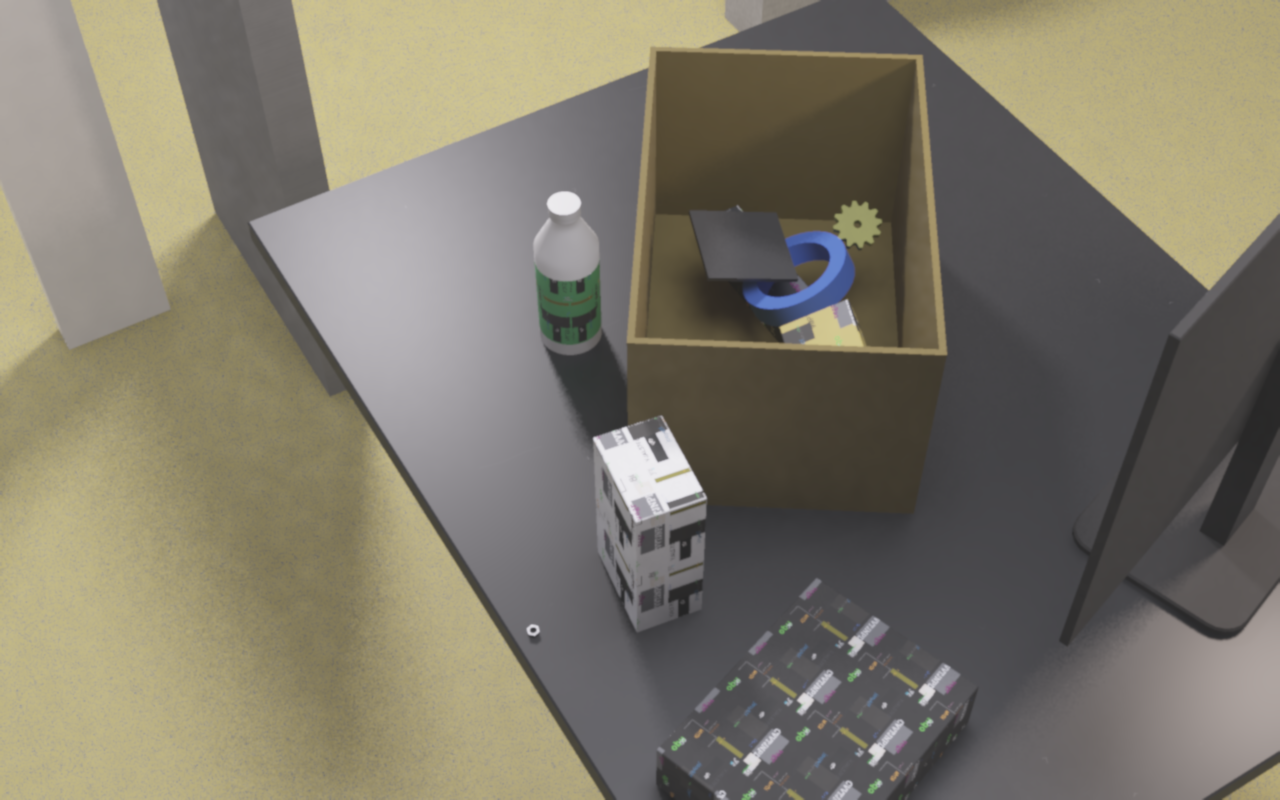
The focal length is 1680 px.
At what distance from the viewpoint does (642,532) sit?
1.34 metres

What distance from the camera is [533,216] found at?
1.78m

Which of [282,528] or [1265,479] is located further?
[282,528]

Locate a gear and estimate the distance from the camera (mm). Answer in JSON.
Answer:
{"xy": [857, 233], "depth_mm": 1610}

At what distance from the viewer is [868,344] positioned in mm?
1656

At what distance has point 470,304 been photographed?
5.564 feet

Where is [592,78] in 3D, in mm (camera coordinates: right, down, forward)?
(-93, -630, 3288)

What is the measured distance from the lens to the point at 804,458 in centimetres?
147.4

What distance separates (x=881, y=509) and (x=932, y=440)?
101mm

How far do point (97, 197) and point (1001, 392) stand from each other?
162.0 cm

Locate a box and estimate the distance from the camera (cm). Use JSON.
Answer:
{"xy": [649, 522], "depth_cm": 133.0}

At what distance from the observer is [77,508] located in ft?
8.63

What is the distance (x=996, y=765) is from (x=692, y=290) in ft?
1.90

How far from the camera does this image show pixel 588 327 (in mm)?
1631

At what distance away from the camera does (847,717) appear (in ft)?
4.36

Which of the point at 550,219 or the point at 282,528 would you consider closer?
the point at 550,219

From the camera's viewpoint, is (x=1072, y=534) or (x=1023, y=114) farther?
(x=1023, y=114)

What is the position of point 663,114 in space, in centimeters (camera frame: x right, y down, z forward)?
(2.3, -28.4, 166.7)

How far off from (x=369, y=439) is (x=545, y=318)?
1153 millimetres
